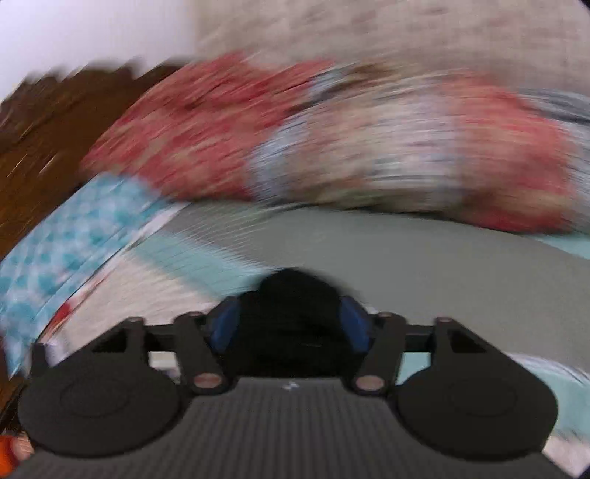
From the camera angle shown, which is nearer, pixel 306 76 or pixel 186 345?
pixel 186 345

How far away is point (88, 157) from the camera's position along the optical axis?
0.750m

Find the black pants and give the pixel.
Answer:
(291,294)

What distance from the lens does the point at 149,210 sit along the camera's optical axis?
27.60 inches

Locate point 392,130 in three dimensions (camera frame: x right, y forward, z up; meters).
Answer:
(0.199, 0.481, 0.205)

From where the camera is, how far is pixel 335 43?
3.026 ft

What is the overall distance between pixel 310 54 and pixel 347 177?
0.834 metres

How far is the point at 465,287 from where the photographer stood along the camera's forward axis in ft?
1.122

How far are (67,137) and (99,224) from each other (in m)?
0.417

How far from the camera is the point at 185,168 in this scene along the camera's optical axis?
677 mm

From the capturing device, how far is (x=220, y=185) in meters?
0.635

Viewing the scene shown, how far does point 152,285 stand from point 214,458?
20.84 inches

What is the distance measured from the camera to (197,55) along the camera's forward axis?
43.92 inches

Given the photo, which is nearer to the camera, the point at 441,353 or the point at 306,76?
the point at 441,353

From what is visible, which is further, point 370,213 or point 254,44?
point 254,44

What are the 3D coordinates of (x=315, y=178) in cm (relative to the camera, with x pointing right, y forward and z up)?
(5.2, 54.1, 11.4)

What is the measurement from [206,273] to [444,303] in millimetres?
402

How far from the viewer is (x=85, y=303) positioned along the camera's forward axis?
48.6 cm

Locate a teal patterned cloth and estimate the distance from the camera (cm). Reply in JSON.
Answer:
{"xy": [66, 235], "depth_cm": 54.7}
